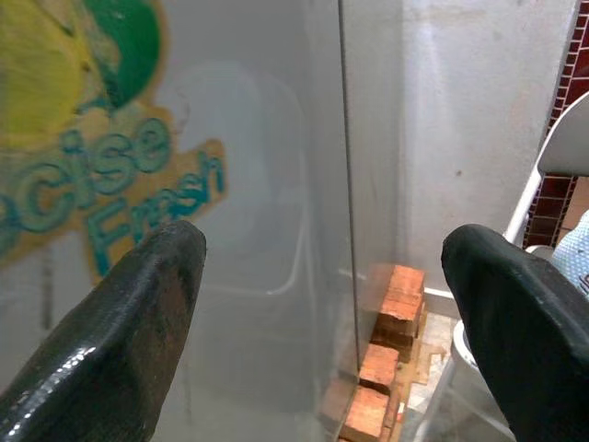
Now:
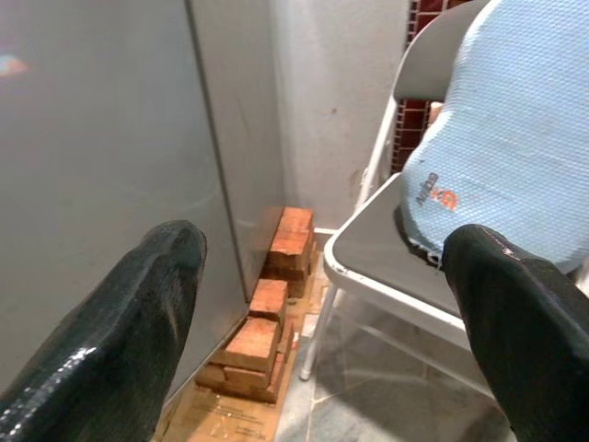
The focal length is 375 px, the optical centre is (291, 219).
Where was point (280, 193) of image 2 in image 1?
[392, 252]
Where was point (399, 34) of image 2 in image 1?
[545, 98]
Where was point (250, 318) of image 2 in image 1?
[360, 387]
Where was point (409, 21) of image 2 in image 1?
[559, 86]
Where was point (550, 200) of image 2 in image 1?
out of view
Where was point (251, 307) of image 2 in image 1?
[361, 374]
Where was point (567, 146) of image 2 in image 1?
out of view
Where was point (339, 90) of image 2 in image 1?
[466, 153]
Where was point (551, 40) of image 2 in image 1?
out of view
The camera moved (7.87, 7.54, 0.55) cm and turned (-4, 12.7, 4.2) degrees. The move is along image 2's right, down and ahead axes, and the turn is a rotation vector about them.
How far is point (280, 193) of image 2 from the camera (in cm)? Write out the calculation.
Same point in image 1: (392, 252)
Lens distortion: small
Without the rotation = (392, 252) rotated by (4, -12.7, -4.2) degrees = (308, 221)
Disparity in x = 308 - 280 = 28 px
Pixels from centre = 308 - 291 = 17 px
Depth = (focal length * move right - pixels from centre * move ahead) / disparity = (375 * 7.87 - 17 * 0.55) / 28 = (2951.25 - 9.35) / 28 = 2941.9 / 28 = 105.1 cm
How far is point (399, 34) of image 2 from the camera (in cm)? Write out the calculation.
Same point in image 1: (545, 98)
Lens distortion: small
Without the rotation = (545, 98) rotated by (4, -12.7, -4.2) degrees = (433, 70)
Disparity in y = 70 - 34 = 36 px
Pixels from centre = 70 - 219 = -149 px
Depth = (focal length * move down - pixels from centre * move ahead) / disparity = (375 * 7.54 - (-149) * 0.55) / 36 = (2827.5 - (-81.95)) / 36 = 2909.45 / 36 = 80.8 cm
